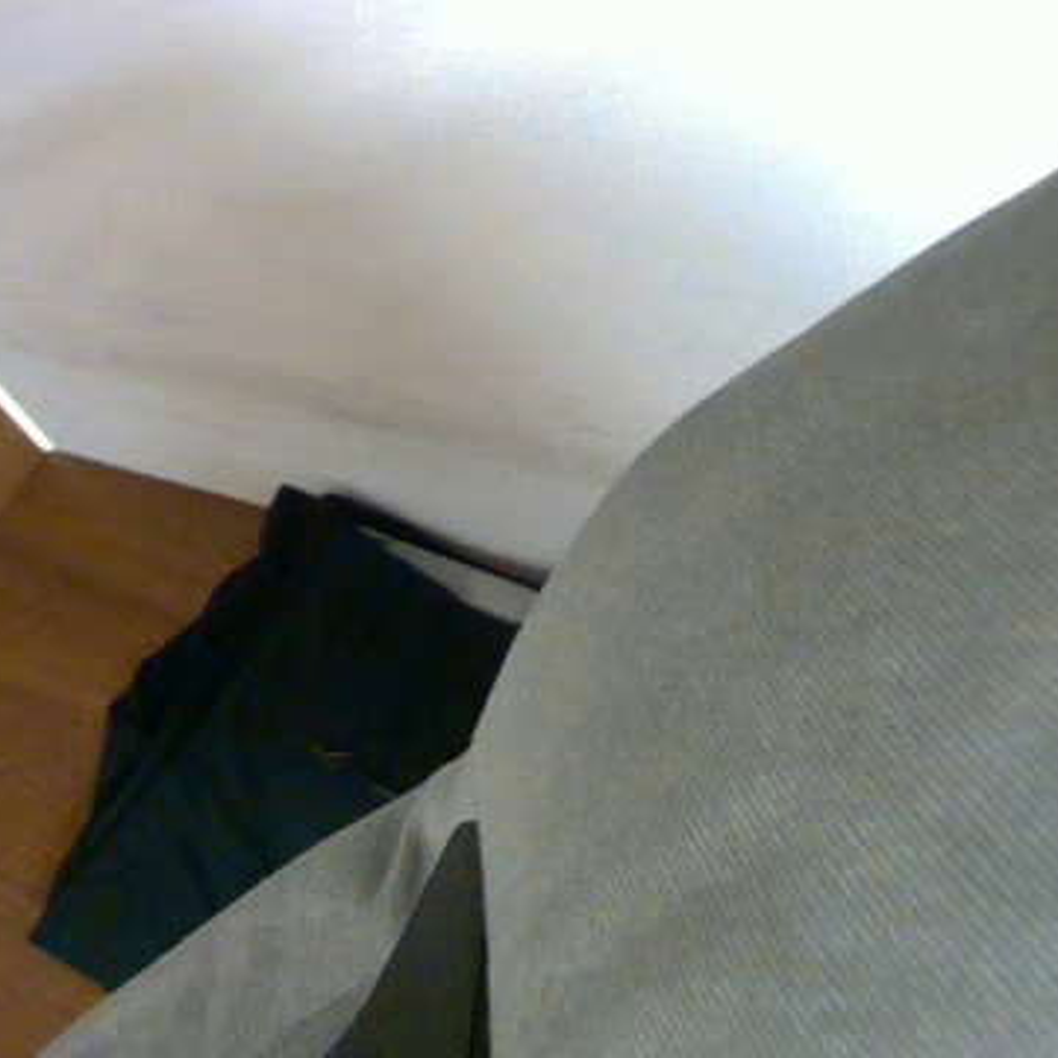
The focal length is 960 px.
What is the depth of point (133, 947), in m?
0.449
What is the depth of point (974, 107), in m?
0.237
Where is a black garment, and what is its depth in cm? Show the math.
Pixel: (301, 706)
Opposite edges: (86, 975), (413, 571)
Size in pixels = sqrt((413 - 86)^2 + (975 - 571)^2) = 520 px
True size: about 25.0 cm
Distance = focal length * true size / size in pixels = 960 * 25.0 / 520 = 46.2 cm
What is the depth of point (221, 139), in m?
0.341
